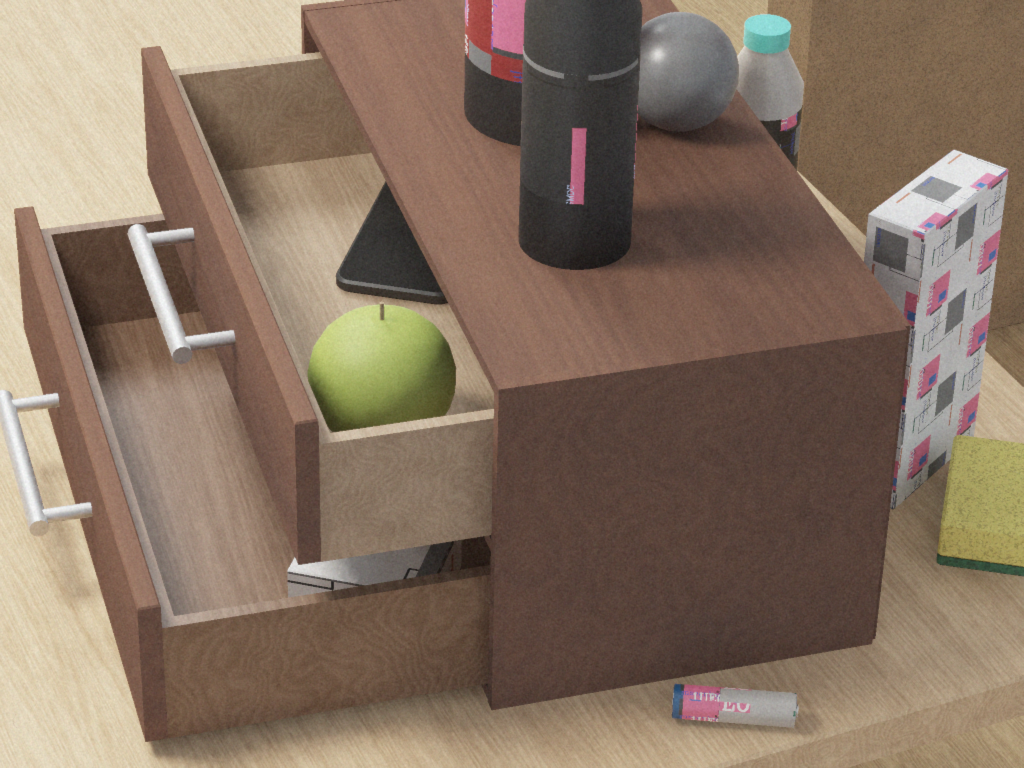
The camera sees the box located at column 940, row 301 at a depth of 1.7 meters.
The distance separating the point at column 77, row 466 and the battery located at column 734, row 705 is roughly 0.4 meters.
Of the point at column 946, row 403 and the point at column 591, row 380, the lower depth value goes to the point at column 591, row 380.
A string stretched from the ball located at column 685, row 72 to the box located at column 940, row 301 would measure 0.2 meters.
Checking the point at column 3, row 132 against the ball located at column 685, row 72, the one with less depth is the ball located at column 685, row 72.
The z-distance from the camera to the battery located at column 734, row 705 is 1.6 meters.
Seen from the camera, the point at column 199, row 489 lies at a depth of 1.7 meters.
